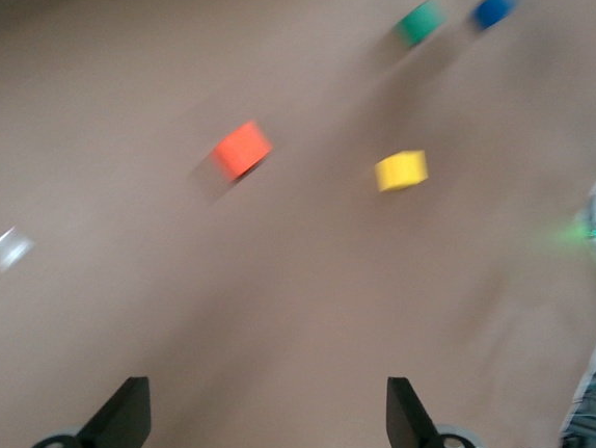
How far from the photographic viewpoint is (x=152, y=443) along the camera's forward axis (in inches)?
19.08

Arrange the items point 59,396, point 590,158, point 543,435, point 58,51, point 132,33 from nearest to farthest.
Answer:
point 59,396 < point 58,51 < point 132,33 < point 543,435 < point 590,158

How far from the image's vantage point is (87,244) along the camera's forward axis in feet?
1.58

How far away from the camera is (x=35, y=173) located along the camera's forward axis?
467 mm

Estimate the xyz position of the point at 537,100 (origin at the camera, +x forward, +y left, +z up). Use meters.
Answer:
(0.952, -0.564, 0.291)

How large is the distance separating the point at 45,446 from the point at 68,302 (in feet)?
1.37

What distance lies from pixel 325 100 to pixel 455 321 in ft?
1.52

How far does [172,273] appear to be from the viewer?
1.716ft

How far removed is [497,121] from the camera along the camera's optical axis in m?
0.87

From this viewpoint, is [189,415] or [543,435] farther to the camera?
[543,435]

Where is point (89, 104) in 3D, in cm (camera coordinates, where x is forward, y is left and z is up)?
(50.3, 26.1, 15.0)

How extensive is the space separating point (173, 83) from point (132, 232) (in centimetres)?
21.3

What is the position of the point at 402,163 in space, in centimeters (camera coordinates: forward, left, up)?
(66.4, -17.1, 9.9)

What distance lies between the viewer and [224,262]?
55.7cm

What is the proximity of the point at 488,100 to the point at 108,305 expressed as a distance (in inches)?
32.69

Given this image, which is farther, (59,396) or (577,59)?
(577,59)

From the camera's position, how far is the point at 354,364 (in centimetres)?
63.2

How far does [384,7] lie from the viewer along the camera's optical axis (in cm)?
75.9

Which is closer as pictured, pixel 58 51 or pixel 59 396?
pixel 59 396

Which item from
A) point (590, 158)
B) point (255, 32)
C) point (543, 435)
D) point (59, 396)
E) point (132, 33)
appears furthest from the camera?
point (590, 158)

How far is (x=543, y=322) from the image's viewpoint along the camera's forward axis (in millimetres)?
861

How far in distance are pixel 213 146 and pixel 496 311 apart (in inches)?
24.89

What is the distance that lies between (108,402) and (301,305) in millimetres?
486
